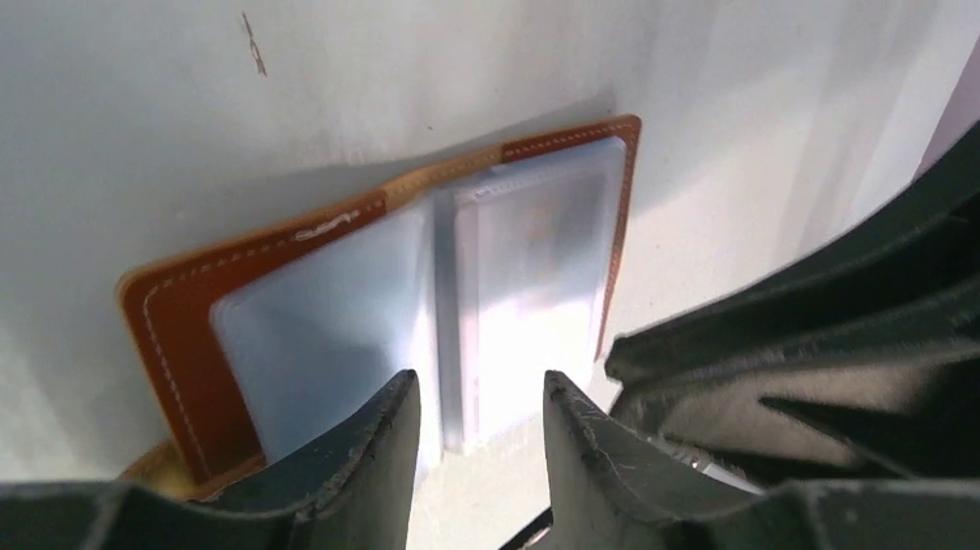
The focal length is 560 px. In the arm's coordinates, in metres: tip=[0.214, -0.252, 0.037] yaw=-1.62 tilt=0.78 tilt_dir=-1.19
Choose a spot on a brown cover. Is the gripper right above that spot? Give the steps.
Brown cover: pixel (170, 292)
Spot straight below the gripper: (431, 347)
Offset right in the image ~ -0.059 m
Offset up in the image ~ 0.042 m
Image right, in the arm's axes = (cos(yaw), sin(yaw)) = (cos(-1.62), sin(-1.62)) = (-0.049, -0.999)
Image up, in the arm's axes = (-sin(yaw), cos(yaw)) = (0.999, -0.049)
Move = offset right * image right + offset up * image up = -0.059 * (-0.049, -0.999) + 0.042 * (0.999, -0.049) = (0.045, 0.057) m
Target = tip + move = (0.214, -0.252) + (0.045, 0.057) = (0.259, -0.195) m
Length of the move = sqrt(0.045**2 + 0.057**2) = 0.073 m
Lined up (within 0.02 m)? 0.073 >= 0.02, so no
